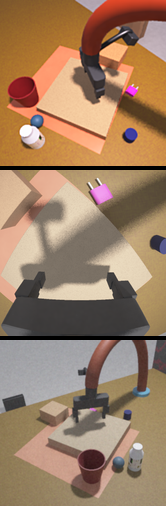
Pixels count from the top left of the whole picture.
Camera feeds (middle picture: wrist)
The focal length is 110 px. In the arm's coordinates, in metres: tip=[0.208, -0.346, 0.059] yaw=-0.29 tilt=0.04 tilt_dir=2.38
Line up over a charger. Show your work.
Charger: at (100, 193)
Spot straight below the gripper: (76, 268)
Error right in the image ≈ 0.041 m
Error up in the image ≈ 0.138 m
Image right, in the arm's axes = (cos(yaw), sin(yaw)) = (cos(-0.29), sin(-0.29)) = (0.958, -0.286)
Image up, in the arm's axes = (-sin(yaw), cos(yaw)) = (0.286, 0.958)
Move = error right × image right + error up × image up = 0.041 × (0.958, -0.286) + 0.138 × (0.286, 0.958) = (0.079, 0.120) m
Target = tip + move = (0.208, -0.346) + (0.079, 0.120) = (0.287, -0.226) m
Distance to move = √(0.079² + 0.120²) = 0.144 m
Lined up before the move (within 0.02 m)? 0.144 ≥ 0.02, so no
